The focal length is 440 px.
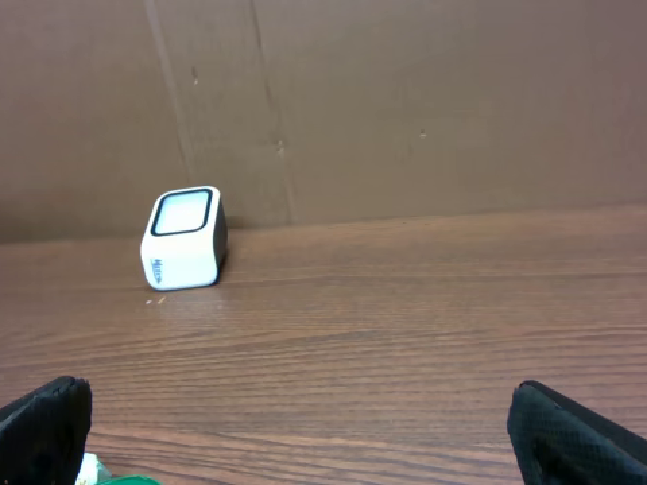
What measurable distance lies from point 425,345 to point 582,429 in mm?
319

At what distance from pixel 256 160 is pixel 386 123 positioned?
18.9 cm

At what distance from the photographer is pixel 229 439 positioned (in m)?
0.317

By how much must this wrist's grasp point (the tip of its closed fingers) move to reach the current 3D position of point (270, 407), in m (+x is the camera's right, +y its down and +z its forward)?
(-0.037, 0.095, 0.246)

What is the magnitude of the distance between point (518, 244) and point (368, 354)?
10.02 inches

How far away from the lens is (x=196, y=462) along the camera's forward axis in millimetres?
302

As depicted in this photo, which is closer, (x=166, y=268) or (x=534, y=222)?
(x=166, y=268)

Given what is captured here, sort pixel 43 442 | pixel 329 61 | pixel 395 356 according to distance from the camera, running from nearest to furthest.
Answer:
pixel 43 442
pixel 395 356
pixel 329 61

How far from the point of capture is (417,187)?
2.004 ft

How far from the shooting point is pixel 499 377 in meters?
0.340

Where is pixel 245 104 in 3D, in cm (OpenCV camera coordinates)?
(-10.7, -18.9, 59.3)

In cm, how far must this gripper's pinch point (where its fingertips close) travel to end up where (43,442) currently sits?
5.0

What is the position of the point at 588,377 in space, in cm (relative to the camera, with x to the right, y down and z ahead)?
(19.5, 10.0, 33.0)

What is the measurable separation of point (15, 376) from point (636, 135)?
0.739 metres

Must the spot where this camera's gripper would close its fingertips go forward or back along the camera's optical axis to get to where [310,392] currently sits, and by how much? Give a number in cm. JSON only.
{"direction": "forward", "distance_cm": 25.4}

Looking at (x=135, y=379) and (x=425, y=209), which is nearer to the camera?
(x=135, y=379)

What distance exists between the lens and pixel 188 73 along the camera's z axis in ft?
1.925

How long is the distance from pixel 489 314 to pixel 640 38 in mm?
363

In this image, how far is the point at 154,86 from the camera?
0.604m

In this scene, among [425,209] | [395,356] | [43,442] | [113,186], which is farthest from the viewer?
[113,186]

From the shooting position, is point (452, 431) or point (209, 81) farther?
point (209, 81)

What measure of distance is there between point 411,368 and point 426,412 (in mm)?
47

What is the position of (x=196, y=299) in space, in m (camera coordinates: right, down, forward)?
(-0.148, 0.066, 0.501)

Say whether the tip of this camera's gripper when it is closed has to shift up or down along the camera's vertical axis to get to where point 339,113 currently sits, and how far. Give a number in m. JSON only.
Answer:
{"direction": "up", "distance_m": 0.205}

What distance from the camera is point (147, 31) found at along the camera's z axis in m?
0.571

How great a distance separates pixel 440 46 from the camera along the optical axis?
527 mm

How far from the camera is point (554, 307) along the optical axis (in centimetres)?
40.7
